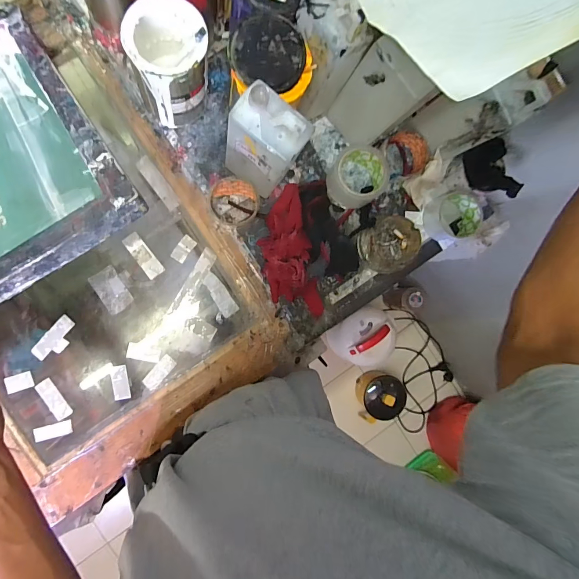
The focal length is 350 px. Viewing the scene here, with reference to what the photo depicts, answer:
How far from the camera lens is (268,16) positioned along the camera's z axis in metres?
0.449

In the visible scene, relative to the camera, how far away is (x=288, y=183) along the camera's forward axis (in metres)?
0.605

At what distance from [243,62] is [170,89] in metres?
0.109

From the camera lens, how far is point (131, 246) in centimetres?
56.1

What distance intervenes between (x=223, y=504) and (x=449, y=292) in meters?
1.423

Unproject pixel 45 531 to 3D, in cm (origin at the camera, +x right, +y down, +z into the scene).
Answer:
(-24.1, 23.7, 32.7)

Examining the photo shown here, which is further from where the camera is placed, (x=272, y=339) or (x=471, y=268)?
(x=471, y=268)

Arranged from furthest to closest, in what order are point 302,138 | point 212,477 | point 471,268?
point 471,268 > point 302,138 > point 212,477

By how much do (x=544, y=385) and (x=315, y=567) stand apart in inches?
8.91

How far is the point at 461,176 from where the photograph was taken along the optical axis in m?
0.650

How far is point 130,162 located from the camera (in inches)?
21.87

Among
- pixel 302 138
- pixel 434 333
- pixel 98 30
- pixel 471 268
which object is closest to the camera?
pixel 302 138

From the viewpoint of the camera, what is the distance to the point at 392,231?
0.651m

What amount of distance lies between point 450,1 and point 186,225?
46.2cm

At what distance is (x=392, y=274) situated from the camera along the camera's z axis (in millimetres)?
652

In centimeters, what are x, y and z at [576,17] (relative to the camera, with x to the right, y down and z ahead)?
(27.3, -26.4, 36.2)

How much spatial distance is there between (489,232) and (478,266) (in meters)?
0.714

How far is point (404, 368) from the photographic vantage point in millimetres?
1525

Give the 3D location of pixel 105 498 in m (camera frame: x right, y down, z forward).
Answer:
(-0.414, 0.463, 0.753)

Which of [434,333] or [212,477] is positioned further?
[434,333]

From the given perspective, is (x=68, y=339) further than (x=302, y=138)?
Yes

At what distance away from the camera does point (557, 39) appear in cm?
35.6

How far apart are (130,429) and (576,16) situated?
0.761m
